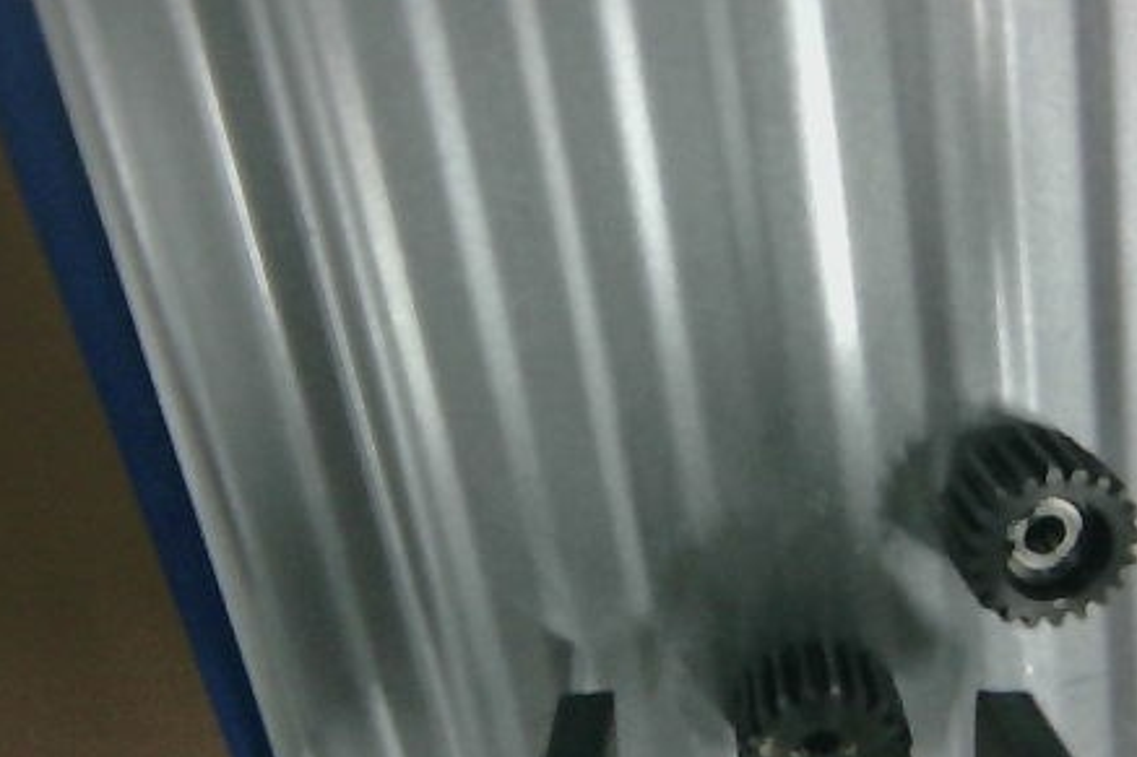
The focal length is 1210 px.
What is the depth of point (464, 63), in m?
0.132
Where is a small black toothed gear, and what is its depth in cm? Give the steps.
Pixel: (1039, 518)
Endpoints: (945, 521), (1135, 521)
Size in pixels = 1135 − 945 = 190 px
Actual size ≈ 2.2 cm
Distance = focal length × actual size ÷ size in pixels = 1210 × 2.2 ÷ 190 = 14.0 cm
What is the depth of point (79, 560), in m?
0.151
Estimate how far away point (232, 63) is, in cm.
13.0
